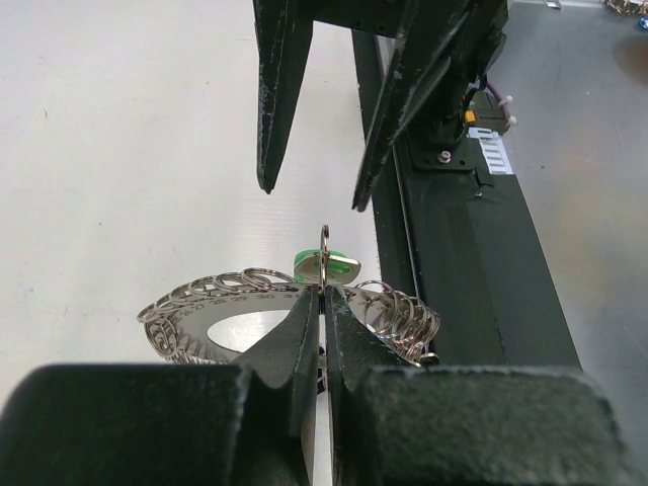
the spot at pixel column 499, row 104 camera range = 502 mm.
measured depth of the spot at pixel column 251, row 215 = 385 mm.
the spot at pixel column 327, row 276 depth value = 164 mm.
camera-to-spot at pixel column 366, row 363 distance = 79 mm.
front-most of the spot at pixel column 592, row 302, the spot at pixel column 411, row 410 = The spot at pixel column 411, row 410.
depth reading for the spot at pixel column 627, row 241 = 419 mm.
